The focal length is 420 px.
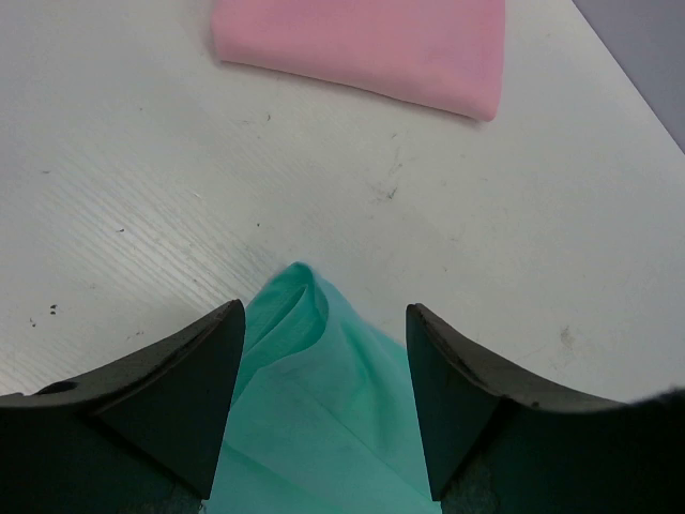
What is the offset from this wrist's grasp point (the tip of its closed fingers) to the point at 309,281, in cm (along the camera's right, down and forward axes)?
(-1.3, -0.5, 10.7)

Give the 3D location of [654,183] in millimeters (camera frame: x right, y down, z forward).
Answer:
(308, -77, 407)

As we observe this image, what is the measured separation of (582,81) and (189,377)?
42.9cm

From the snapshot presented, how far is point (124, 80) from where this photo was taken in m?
0.235

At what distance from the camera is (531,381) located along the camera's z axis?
0.080 m

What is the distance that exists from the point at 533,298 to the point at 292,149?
22.0cm

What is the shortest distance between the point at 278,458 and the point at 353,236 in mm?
142

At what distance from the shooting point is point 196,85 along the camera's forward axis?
25.0cm

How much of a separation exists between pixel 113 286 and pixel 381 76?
0.675 feet

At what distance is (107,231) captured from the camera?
0.735ft

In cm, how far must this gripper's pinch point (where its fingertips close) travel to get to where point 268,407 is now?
11.4

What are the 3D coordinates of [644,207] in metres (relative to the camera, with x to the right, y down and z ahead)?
(0.292, -0.052, 0.398)

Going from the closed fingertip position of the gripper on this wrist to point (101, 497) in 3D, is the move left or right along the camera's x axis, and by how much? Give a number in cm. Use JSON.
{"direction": "left", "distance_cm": 3.3}

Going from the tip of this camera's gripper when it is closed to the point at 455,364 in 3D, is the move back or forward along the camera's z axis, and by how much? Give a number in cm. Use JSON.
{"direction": "back", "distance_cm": 6.0}

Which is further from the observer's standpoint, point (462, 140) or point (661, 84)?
point (661, 84)

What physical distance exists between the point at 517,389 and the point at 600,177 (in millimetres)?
380

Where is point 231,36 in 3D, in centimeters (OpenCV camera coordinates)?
(-6.2, -12.8, 23.8)

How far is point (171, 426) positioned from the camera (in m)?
0.086

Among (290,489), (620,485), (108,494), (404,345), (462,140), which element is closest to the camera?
(620,485)

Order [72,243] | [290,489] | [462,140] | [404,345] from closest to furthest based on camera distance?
[72,243] < [290,489] < [404,345] < [462,140]

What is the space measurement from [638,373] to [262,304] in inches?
13.60

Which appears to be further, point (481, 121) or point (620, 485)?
point (481, 121)

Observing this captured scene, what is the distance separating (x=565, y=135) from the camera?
1.199 feet

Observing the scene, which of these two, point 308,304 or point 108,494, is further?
point 308,304

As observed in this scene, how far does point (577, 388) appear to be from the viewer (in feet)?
1.125

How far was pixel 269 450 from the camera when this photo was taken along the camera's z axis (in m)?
0.236

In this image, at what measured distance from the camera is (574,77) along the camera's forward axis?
0.377m
